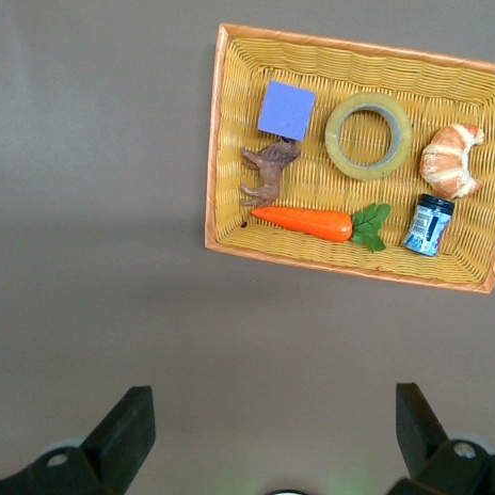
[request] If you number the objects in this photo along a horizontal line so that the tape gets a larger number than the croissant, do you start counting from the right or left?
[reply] right
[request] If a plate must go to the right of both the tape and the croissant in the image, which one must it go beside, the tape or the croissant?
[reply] the croissant
